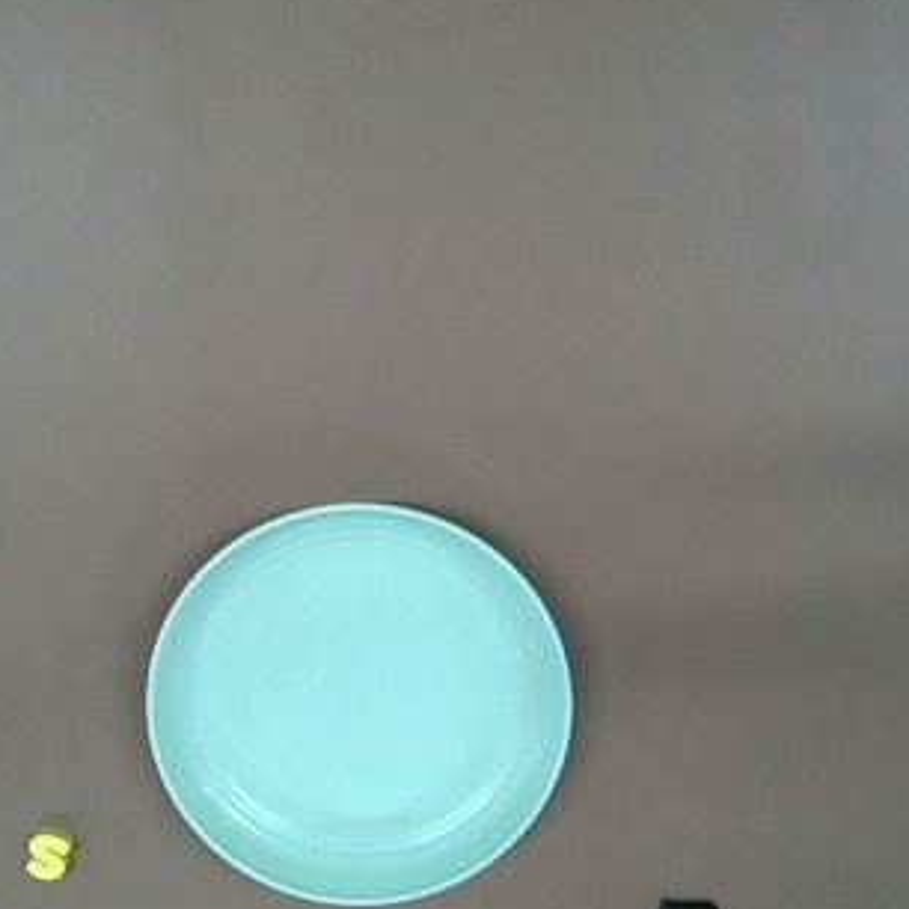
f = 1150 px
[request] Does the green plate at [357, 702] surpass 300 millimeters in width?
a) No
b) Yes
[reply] a
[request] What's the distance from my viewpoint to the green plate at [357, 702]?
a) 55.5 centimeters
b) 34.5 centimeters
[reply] a
